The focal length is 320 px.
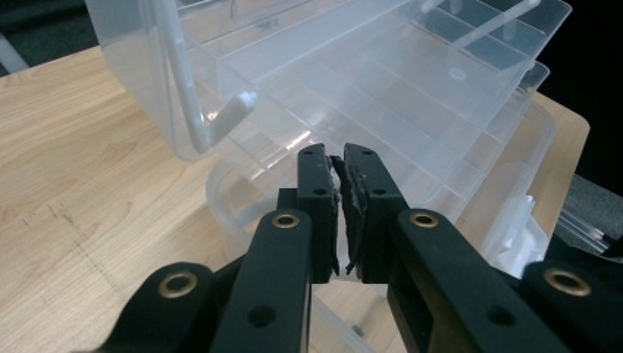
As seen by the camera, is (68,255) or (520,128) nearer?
(68,255)

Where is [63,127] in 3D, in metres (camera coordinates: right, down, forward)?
(-0.272, -0.054, 0.348)

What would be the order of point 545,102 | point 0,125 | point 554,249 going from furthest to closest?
point 545,102, point 554,249, point 0,125

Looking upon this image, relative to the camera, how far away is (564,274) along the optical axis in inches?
2.38

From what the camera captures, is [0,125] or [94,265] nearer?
[94,265]

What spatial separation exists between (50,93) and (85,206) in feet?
0.57

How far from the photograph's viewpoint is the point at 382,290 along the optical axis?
29.6 centimetres

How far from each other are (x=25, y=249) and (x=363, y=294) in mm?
296

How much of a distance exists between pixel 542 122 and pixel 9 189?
1.742ft

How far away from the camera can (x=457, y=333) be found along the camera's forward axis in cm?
5.0

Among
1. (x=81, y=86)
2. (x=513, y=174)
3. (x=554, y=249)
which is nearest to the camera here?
(x=513, y=174)

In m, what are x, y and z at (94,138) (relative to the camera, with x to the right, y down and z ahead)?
(-0.236, -0.041, 0.345)

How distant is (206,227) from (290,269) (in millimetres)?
266

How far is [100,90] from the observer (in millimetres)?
388

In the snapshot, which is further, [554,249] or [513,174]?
[554,249]

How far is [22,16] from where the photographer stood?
1419mm

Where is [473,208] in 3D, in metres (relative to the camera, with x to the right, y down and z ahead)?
(0.189, 0.037, 0.371)

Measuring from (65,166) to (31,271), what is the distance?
0.353 feet

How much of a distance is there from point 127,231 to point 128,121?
14.3cm

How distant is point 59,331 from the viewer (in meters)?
0.24

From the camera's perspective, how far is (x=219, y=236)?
0.998 feet

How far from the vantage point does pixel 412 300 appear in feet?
0.24

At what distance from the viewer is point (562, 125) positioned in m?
0.51
